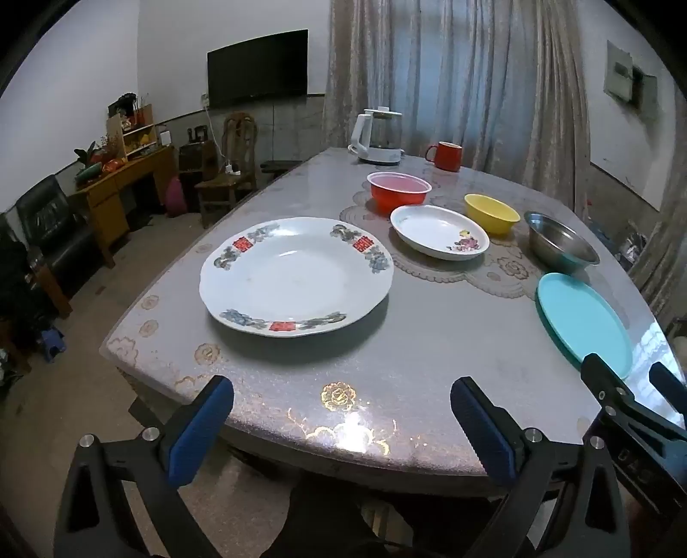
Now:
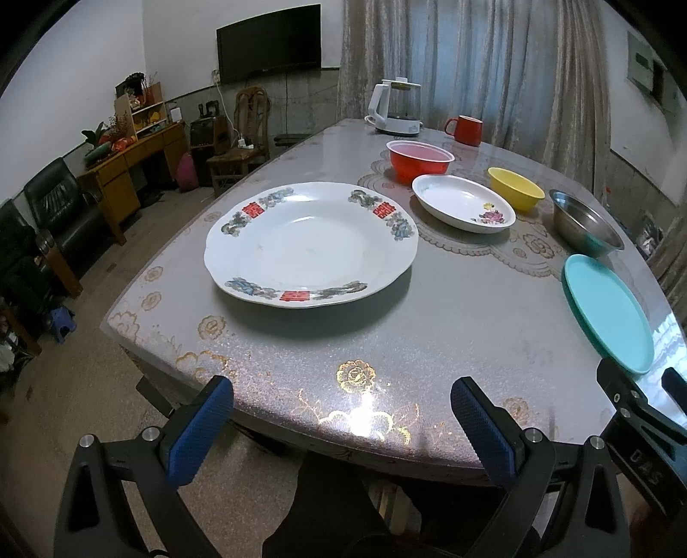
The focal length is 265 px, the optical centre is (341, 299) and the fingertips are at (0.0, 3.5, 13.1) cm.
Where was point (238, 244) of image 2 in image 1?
[230, 277]
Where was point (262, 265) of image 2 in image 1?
[252, 297]
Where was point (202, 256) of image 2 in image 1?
[196, 288]
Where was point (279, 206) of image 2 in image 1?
[266, 241]
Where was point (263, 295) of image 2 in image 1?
[254, 325]
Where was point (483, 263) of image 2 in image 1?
[457, 289]
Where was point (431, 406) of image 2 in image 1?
[408, 421]
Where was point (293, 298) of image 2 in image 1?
[281, 328]
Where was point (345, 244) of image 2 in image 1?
[326, 276]
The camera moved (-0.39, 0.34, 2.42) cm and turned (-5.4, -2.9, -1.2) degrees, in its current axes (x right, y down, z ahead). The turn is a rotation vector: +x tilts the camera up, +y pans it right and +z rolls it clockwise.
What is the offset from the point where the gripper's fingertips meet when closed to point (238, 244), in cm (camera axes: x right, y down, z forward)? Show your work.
In image 1: (230, 277)
Lens distortion: small
Corrected for the turn = (230, 277) rotated by (5.4, 2.9, 1.2) degrees = (245, 250)
Parallax in x = 245 - 238 = 7 px, too small to triangulate
Depth ≈ 24.7 cm
Right of the camera ≈ -10.3 cm
Down from the camera ≈ -5.5 cm
Offset = (right, down, depth) - fingertips = (-10.3, -5.5, 24.7) - (0.0, 3.5, 13.1) = (-10.3, -9.0, 11.6) cm
Would the fingertips close on that exact spot? no
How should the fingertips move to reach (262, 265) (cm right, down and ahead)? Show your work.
In image 1: (252, 297)
Lens distortion: small
Corrected for the turn = (252, 297) rotated by (5.4, 2.9, 1.2) degrees = (267, 270)
Parallax in x = 267 - 262 = 5 px, too small to triangulate
Depth ≈ 24.6 cm
Right of the camera ≈ -7.6 cm
Down from the camera ≈ -3.2 cm
Offset = (right, down, depth) - fingertips = (-7.6, -3.2, 24.6) - (0.0, 3.5, 13.1) = (-7.6, -6.7, 11.5) cm
Would the fingertips close on that exact spot? no
